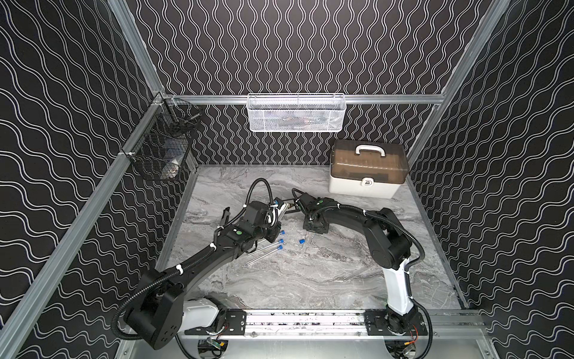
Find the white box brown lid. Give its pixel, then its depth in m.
(358, 168), 0.938 m
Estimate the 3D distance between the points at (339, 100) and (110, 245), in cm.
97.9
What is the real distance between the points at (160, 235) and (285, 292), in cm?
58.6
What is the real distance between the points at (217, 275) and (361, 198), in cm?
73.8
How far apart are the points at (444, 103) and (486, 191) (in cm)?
42.3
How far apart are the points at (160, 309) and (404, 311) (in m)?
0.62
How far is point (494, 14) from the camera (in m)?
0.71
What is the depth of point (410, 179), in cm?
124.5
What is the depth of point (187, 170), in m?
1.23
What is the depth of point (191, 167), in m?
1.25
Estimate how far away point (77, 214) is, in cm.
57.4
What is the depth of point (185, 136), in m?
1.11
